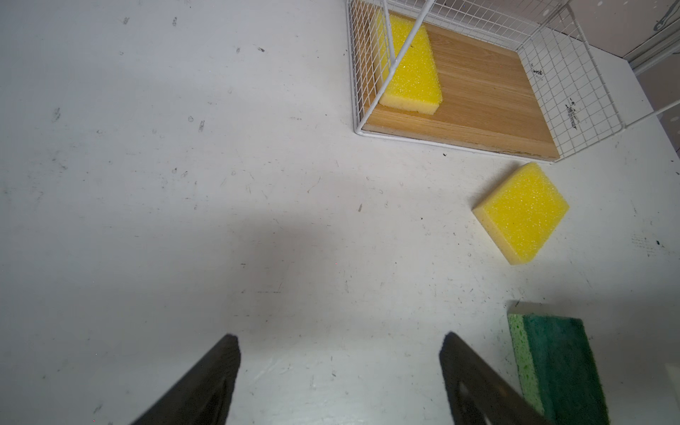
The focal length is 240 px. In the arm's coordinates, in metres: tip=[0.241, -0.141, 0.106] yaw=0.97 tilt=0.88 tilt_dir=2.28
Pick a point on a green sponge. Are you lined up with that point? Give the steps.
Green sponge: pixel (556, 362)
Going straight down, the gripper lands at: (298, 328)
Gap right in the image ≈ 0.227 m
Gap up in the image ≈ -0.031 m
Image right, in the arm's axes = (cos(yaw), sin(yaw)) = (cos(0.97), sin(0.97)) = (0.565, 0.825)
Image up, in the arm's axes = (-sin(yaw), cos(yaw)) = (-0.825, 0.565)
Move = gap right · image right + gap up · image up = 0.227 · (0.565, 0.825) + (-0.031) · (-0.825, 0.565) = (0.154, 0.170) m
New position = tip + move = (0.241, -0.141) + (0.154, 0.170) = (0.395, 0.029) m
Distance to move = √(0.154² + 0.170²) = 0.229 m
Lined up (within 0.02 m)? 0.229 ≥ 0.02, so no
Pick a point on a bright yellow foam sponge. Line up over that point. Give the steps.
Bright yellow foam sponge: pixel (522, 210)
Going straight down, the gripper lands at: (298, 328)
Gap right in the image ≈ 0.241 m
Gap up in the image ≈ 0.105 m
Image right, in the arm's axes = (cos(yaw), sin(yaw)) = (cos(0.97), sin(0.97)) = (0.565, 0.825)
Image up, in the arm's axes = (-sin(yaw), cos(yaw)) = (-0.825, 0.565)
Move = gap right · image right + gap up · image up = 0.241 · (0.565, 0.825) + 0.105 · (-0.825, 0.565) = (0.050, 0.258) m
New position = tip + move = (0.241, -0.141) + (0.050, 0.258) = (0.291, 0.117) m
Distance to move = √(0.050² + 0.258²) = 0.263 m
Lined up already (within 0.02 m)? 0.263 ≥ 0.02, so no
